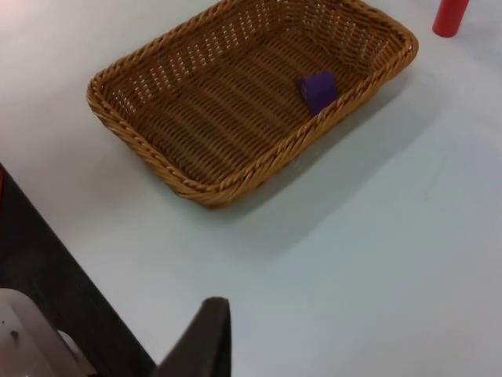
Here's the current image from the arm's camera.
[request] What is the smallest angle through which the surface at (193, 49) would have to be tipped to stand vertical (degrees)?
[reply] 14°
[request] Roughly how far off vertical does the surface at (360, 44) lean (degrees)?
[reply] 16°
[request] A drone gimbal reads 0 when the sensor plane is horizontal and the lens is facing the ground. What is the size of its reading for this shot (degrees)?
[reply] 35°
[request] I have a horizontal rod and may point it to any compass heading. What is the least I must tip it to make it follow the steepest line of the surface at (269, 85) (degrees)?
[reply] 0°
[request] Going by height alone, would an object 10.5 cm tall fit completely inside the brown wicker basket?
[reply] no
